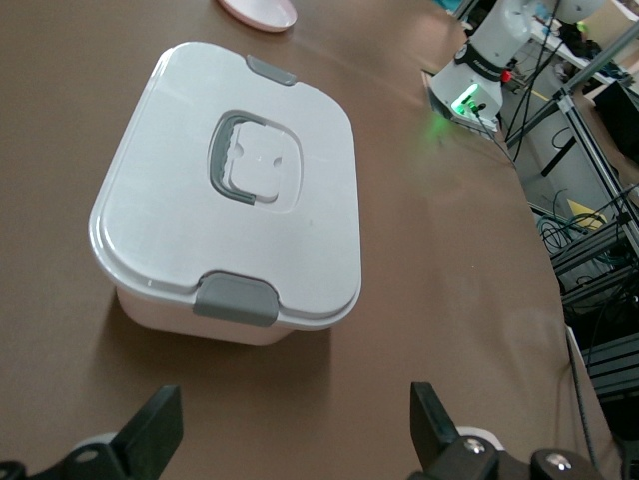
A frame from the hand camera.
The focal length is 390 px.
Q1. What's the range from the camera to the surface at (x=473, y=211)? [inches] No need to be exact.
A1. It's 32 in away.

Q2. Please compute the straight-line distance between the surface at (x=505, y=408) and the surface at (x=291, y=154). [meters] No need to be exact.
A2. Approximately 0.48 m.

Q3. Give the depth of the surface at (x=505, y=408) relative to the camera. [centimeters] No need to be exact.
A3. It's 57 cm away.

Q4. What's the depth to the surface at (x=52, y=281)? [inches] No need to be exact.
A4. About 15 in.

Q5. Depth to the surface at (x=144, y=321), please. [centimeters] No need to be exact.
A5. Estimated at 36 cm.

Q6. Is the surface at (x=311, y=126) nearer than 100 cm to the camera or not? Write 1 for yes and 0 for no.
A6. 1

